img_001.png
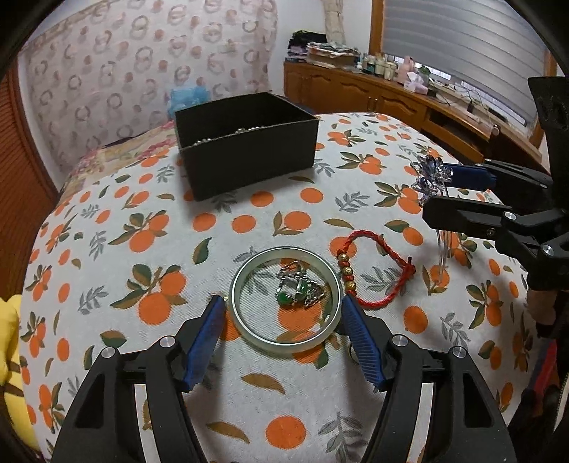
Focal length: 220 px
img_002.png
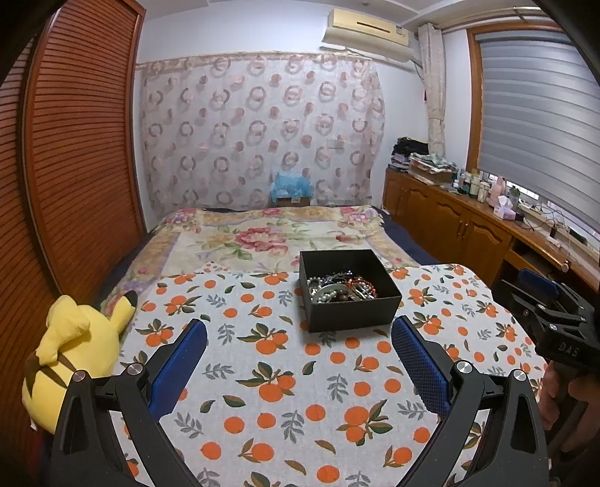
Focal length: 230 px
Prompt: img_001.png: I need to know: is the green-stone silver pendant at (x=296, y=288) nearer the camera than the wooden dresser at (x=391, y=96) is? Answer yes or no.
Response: Yes

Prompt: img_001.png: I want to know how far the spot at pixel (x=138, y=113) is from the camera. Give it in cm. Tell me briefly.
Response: 132.7 cm.

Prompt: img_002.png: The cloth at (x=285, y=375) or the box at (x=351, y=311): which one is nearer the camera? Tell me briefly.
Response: Should be the cloth.

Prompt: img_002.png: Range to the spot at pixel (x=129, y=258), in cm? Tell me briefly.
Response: I'd say 83.4 cm.

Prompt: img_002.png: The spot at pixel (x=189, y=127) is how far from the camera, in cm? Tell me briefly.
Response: The depth is 165.8 cm.

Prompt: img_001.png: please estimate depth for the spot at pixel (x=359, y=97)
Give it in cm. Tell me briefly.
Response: Close to 123.5 cm.

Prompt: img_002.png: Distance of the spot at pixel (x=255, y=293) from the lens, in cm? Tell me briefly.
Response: Depth: 37.0 cm.

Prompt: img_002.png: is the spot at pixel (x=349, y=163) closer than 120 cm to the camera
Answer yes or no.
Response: No

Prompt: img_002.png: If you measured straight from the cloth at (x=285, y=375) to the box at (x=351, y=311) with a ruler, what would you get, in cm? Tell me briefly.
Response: That's roughly 11.6 cm.

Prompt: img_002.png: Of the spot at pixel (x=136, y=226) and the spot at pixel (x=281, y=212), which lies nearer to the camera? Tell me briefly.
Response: Should be the spot at pixel (x=136, y=226).

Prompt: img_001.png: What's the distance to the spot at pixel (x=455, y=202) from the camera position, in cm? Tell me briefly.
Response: Roughly 8.3 cm from the viewpoint.

